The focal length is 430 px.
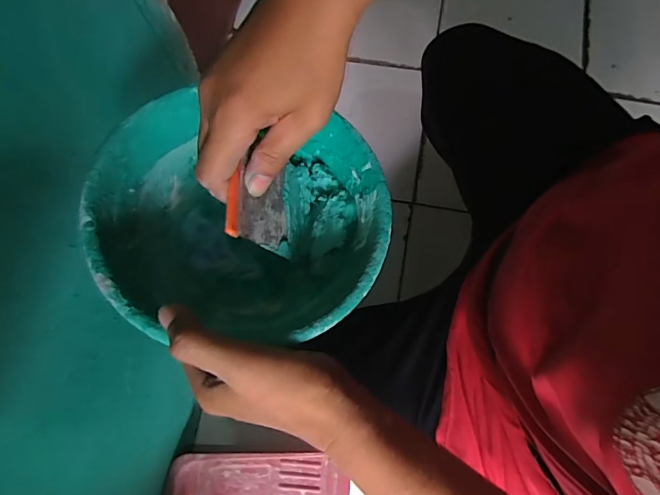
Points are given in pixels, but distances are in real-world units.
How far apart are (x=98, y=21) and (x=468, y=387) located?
0.466m

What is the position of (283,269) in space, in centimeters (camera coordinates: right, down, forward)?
(-3.7, 1.7, 34.2)

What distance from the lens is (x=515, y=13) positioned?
92.6cm

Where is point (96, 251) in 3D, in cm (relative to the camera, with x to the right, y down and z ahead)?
(-14.2, 0.3, 26.4)

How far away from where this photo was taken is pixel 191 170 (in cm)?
35.5

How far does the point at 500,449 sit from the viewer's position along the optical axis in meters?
0.427

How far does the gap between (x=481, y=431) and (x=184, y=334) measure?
329mm

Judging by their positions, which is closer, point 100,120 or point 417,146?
point 100,120

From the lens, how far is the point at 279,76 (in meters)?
0.230

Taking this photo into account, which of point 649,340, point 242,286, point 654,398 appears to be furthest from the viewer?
point 242,286

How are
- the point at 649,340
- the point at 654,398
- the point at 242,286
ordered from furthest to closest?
the point at 242,286, the point at 649,340, the point at 654,398

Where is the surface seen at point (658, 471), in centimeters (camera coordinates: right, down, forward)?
(13.5, 9.2, 17.7)

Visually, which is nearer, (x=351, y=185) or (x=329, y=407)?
(x=329, y=407)

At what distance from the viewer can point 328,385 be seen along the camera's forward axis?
0.256 metres

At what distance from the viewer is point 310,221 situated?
13.82 inches

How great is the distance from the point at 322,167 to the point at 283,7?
13.7cm

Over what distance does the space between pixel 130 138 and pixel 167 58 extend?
19.2cm

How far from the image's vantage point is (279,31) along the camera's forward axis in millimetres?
225

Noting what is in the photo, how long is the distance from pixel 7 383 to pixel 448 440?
385 mm

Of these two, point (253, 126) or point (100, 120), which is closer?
point (253, 126)

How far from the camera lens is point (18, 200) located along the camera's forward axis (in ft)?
1.027

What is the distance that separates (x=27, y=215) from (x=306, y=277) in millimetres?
210

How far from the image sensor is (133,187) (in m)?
0.314
